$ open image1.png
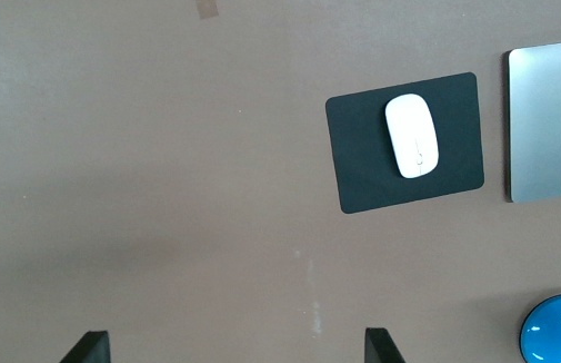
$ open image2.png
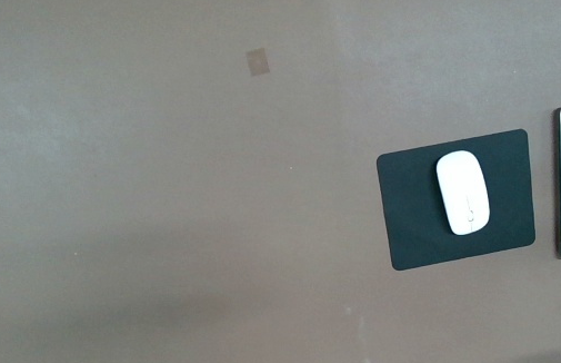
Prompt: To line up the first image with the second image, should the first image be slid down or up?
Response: down

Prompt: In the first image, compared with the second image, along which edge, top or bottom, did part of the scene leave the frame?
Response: top

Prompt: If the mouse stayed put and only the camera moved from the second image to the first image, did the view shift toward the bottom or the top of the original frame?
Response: the bottom

